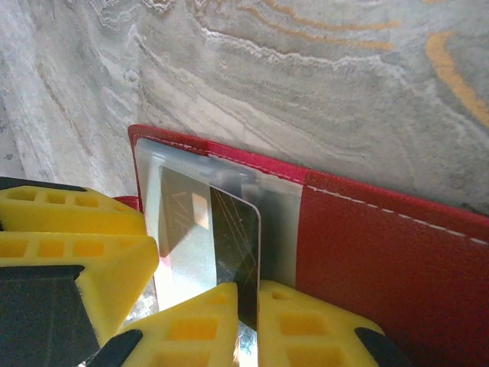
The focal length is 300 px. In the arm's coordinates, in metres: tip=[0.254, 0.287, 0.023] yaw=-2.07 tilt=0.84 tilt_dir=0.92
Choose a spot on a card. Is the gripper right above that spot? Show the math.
Card: pixel (233, 237)
Where the gripper would land: (248, 296)
Error right in the image ≈ -0.005 m
Error up in the image ≈ 0.019 m
Image right, in the arm's axes = (cos(yaw), sin(yaw)) = (cos(-2.07), sin(-2.07)) = (-0.479, -0.878)
Image up, in the arm's axes = (-sin(yaw), cos(yaw)) = (0.878, -0.479)
Move = error right × image right + error up × image up = -0.005 × (-0.479, -0.878) + 0.019 × (0.878, -0.479) = (0.019, -0.005) m
Goal = tip + move = (0.254, 0.287) + (0.019, -0.005) = (0.273, 0.282) m
Length of the move = √(0.019² + (-0.005)²) = 0.01965 m
Lined up (within 0.02 m)? 0.01965 < 0.02, so yes
